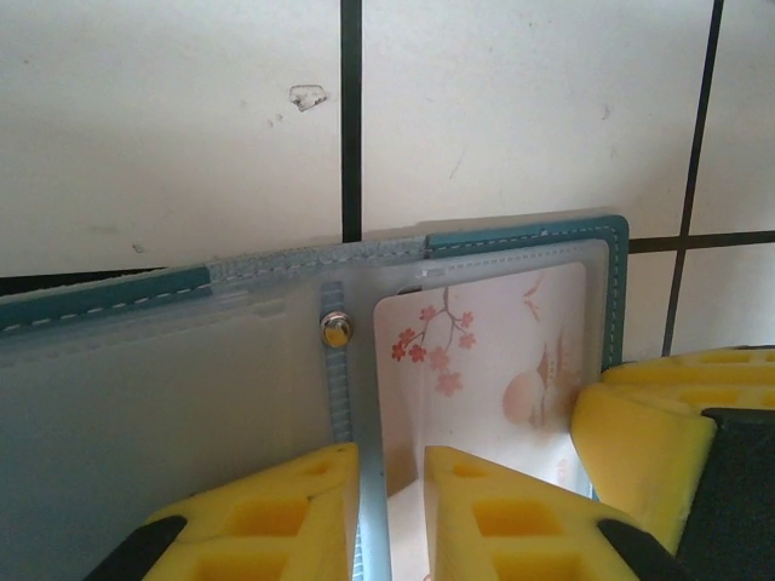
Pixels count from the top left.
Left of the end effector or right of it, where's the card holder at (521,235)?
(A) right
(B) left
A
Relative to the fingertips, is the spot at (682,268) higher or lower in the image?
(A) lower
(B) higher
B
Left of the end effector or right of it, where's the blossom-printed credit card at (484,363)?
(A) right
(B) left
A
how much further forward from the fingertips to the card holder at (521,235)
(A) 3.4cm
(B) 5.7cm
A
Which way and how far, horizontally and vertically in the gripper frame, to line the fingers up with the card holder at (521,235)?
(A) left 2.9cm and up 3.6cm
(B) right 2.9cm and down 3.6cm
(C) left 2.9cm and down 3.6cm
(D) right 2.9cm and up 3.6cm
D
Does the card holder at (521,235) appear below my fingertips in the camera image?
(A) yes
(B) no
B
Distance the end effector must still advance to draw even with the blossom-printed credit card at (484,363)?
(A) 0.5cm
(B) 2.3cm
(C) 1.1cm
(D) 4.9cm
B
